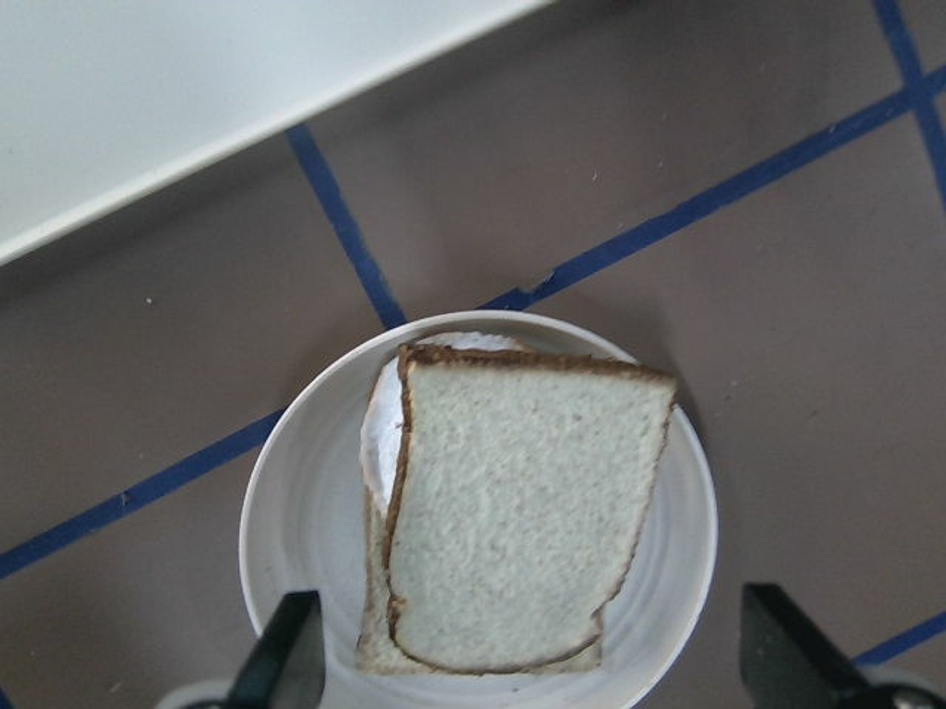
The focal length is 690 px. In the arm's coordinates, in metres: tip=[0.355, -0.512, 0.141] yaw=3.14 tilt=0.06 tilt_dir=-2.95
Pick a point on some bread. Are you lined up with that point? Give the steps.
Bread: pixel (529, 451)
Going straight down, the gripper lands at: (491, 481)
Error right in the image ≈ 0.014 m
Error up in the image ≈ 0.012 m
Image right, in the arm's axes = (cos(yaw), sin(yaw)) = (cos(3.14), sin(3.14)) = (-1.000, 0.002)
Image up, in the arm's axes = (-sin(yaw), cos(yaw)) = (-0.002, -1.000)
Move = error right × image right + error up × image up = 0.014 × (-1.000, 0.002) + 0.012 × (-0.002, -1.000) = (-0.014, -0.012) m
Target = tip + move = (0.355, -0.512) + (-0.014, -0.012) = (0.341, -0.524) m
Distance to move = √((-0.014)² + (-0.012)²) = 0.018 m
Lined up (within 0.02 m)? 0.018 < 0.02, so yes
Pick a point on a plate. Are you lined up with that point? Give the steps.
Plate: pixel (300, 523)
Going straight down, the gripper lands at: (491, 481)
Error right in the image ≈ -0.080 m
Error up in the image ≈ -0.025 m
Image right, in the arm's axes = (cos(yaw), sin(yaw)) = (cos(3.14), sin(3.14)) = (-1.000, 0.002)
Image up, in the arm's axes = (-sin(yaw), cos(yaw)) = (-0.002, -1.000)
Move = error right × image right + error up × image up = -0.080 × (-1.000, 0.002) + (-0.025) × (-0.002, -1.000) = (0.080, 0.025) m
Target = tip + move = (0.355, -0.512) + (0.080, 0.025) = (0.435, -0.487) m
Distance to move = √(0.080² + 0.025²) = 0.084 m
Lined up (within 0.02 m)? 0.084 ≥ 0.02, so no
